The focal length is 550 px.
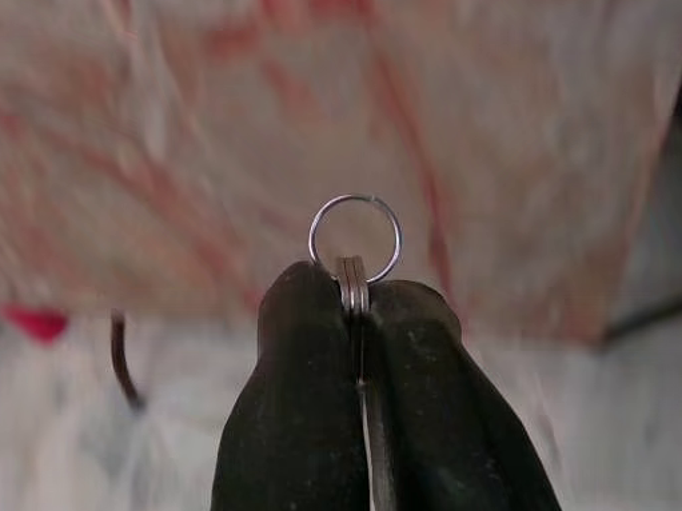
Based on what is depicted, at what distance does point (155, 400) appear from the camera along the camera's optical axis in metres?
0.923

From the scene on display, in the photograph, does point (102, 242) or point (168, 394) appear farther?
point (168, 394)

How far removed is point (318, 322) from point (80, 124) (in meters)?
0.440

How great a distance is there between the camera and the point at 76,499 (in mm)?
840

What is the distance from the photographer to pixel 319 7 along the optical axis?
318 mm

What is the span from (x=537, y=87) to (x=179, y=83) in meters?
0.240

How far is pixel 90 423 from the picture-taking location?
921 millimetres

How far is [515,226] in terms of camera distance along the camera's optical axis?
1.399 feet

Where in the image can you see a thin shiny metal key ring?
(355, 240)

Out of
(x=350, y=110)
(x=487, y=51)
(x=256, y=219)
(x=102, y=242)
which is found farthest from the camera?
(x=102, y=242)

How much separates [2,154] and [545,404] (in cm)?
79.0

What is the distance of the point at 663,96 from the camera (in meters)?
0.320

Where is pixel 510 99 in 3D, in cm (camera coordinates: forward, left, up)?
(34.0, -10.4, 9.6)

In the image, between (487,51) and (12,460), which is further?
(12,460)

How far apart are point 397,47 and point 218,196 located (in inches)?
8.61

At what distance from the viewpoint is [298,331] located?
0.075 meters

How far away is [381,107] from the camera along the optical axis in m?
0.365

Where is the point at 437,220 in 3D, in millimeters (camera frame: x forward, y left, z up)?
(441, -76, 28)
